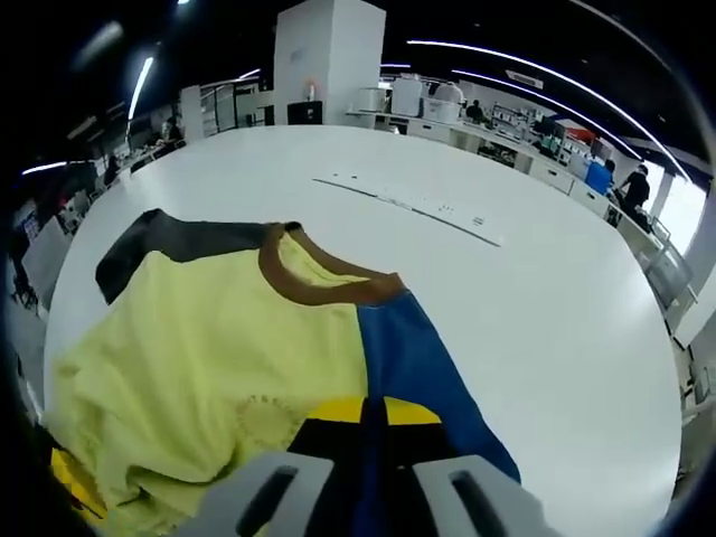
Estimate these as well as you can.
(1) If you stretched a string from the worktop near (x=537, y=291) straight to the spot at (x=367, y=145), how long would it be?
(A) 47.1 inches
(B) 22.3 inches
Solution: B
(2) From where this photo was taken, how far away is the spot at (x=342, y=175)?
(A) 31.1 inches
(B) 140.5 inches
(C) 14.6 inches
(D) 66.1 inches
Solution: C
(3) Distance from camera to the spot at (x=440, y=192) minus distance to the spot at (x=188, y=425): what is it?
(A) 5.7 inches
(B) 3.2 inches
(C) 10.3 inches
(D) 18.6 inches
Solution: C
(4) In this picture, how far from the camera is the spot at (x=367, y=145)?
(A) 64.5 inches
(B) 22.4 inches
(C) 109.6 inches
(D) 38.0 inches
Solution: B
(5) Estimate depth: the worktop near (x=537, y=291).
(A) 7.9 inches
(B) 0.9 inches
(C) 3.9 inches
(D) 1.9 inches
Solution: A
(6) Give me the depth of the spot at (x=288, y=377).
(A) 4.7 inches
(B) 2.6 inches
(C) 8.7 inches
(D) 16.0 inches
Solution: A
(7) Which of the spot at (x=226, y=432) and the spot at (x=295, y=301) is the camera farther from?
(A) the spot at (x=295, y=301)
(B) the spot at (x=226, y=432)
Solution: A
